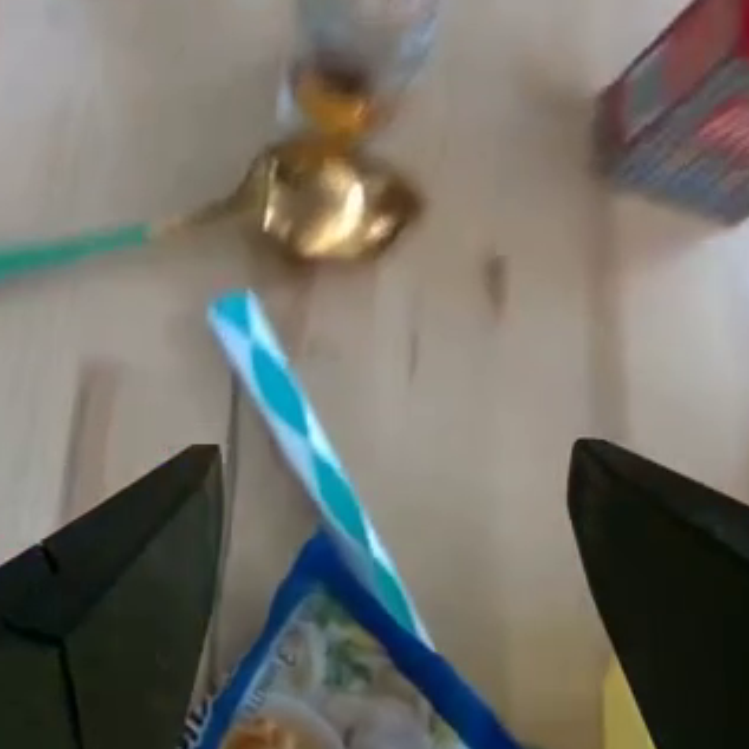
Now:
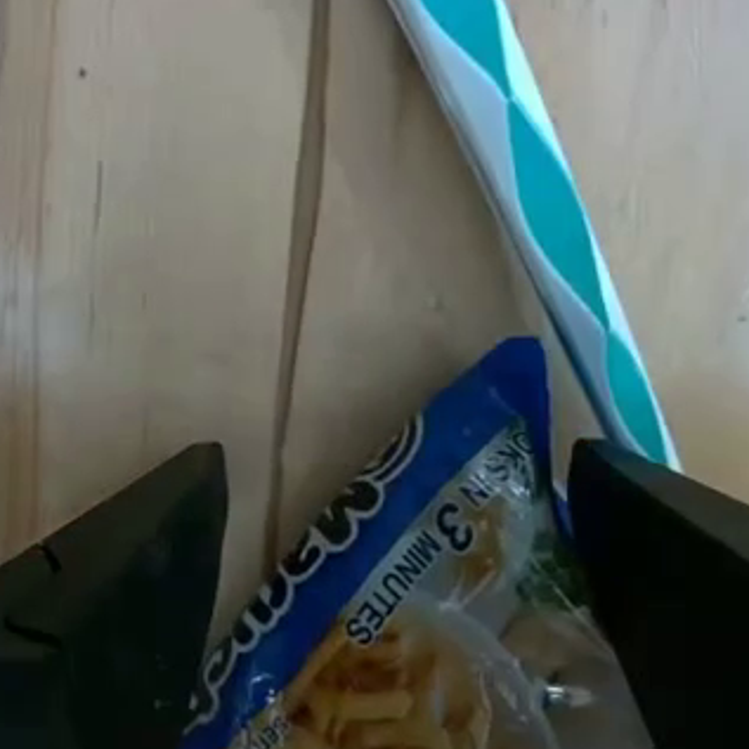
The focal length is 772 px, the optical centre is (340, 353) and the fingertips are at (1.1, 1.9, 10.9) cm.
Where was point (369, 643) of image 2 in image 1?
[250, 727]
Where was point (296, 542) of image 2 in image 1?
[216, 677]
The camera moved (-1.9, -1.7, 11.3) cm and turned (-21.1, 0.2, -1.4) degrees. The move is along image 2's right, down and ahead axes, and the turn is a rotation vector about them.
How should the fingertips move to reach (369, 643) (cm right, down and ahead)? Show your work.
In image 1: (250, 727)
Lens distortion: small
Without the rotation = (250, 727) rotated by (21.1, -0.2, 1.4) degrees = (251, 415)
Parallax in y = 415 - 643 = -228 px
Pixels from centre = 415 - 353 = 62 px
Depth = (focal length × move down - pixels from centre × move ahead) / parallax = (772 × (-1.7) - 62 × 11.3) / (-228) = (-1312.4 - 700.6) / (-228) = -2013 / (-228) = 8.8 cm
Right of the camera = (x - centre x) × depth / focal length = (369 - 340) × 8.8 / 772 = 0.3 cm
Down from the camera = (y - centre y) × depth / focal length = (643 - 353) × 8.8 / 772 = 3.3 cm
Offset = (right, down, depth) - fingertips = (0.3, 3.3, 8.8) - (1.1, 1.9, 10.9) = (-0.8, 1.4, -2.1) cm
Between the fingers? yes
